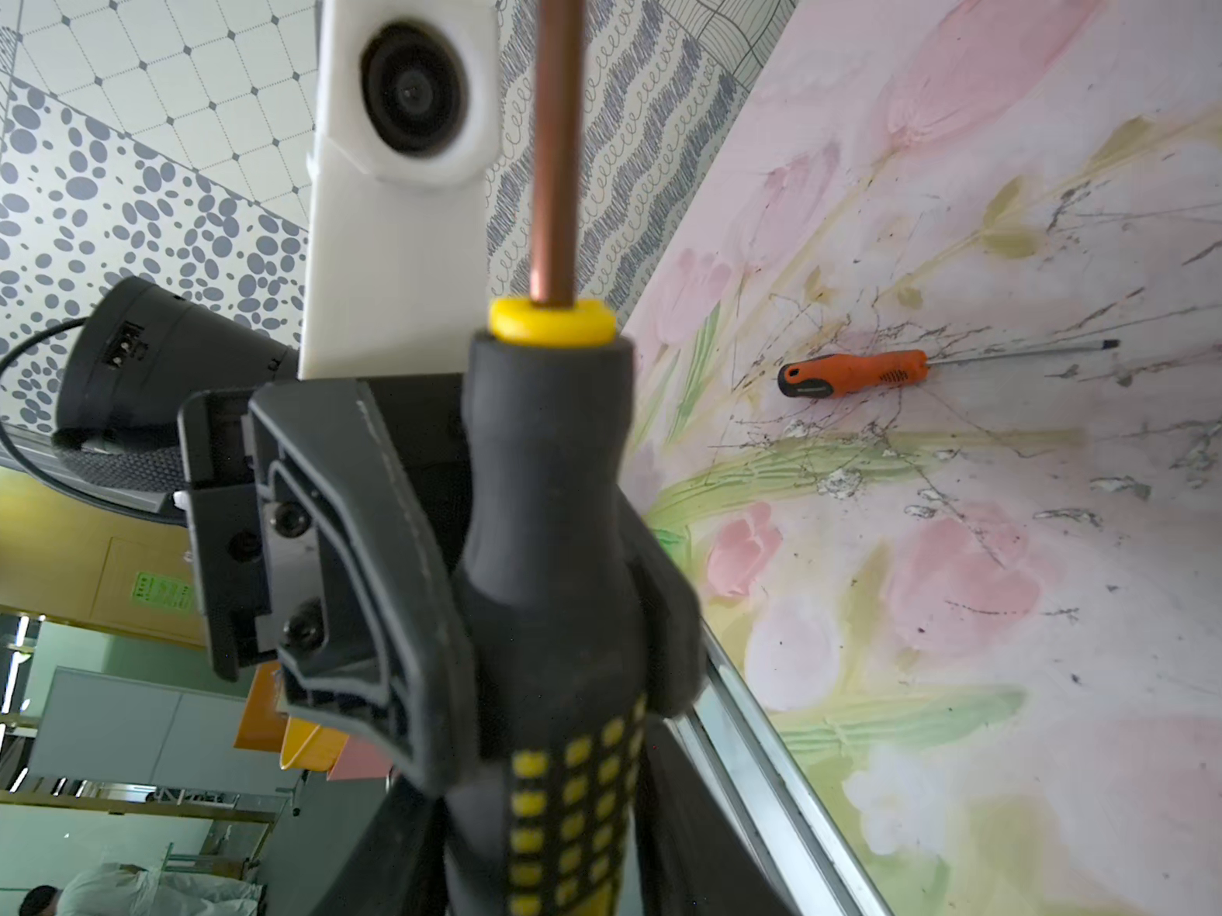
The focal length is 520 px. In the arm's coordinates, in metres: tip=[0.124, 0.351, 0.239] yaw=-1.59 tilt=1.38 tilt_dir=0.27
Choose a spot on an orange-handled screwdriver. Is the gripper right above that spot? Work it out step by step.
Orange-handled screwdriver: pixel (851, 373)
Where the gripper would land: (1079, 872)
Error right in the picture ≈ 0.027 m (measured in the arm's xy plane; from this camera angle, the point appears left of the landing spot)
Error up in the picture ≈ 0.221 m
Picture right, in the arm's axes = (cos(yaw), sin(yaw)) = (cos(-1.59), sin(-1.59)) = (-0.019, -1.000)
Picture up, in the arm's axes = (-sin(yaw), cos(yaw)) = (1.000, -0.019)
Move = error right × picture right + error up × picture up = 0.027 × (-0.019, -1.000) + 0.221 × (1.000, -0.019) = (0.220, -0.031) m
Goal = tip + move = (0.124, 0.351) + (0.220, -0.031) = (0.344, 0.320) m
Length of the move = √(0.220² + (-0.031)²) = 0.222 m
Lined up (within 0.02 m)? 0.222 ≥ 0.02, so no
